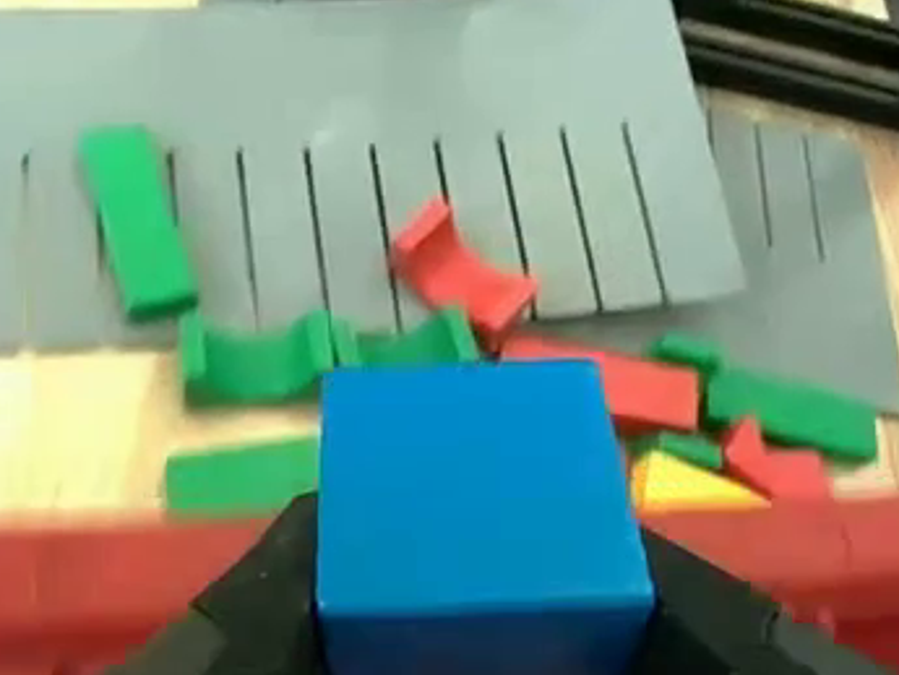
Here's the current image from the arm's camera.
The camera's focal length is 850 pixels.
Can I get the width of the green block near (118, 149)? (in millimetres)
About 30 mm, judging by the image.
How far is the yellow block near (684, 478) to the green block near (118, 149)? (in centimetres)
The distance is about 28.4 cm.
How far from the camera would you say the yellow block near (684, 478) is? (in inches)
Close to 13.7 in.
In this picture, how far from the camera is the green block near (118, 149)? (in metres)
It's 0.377 m away.
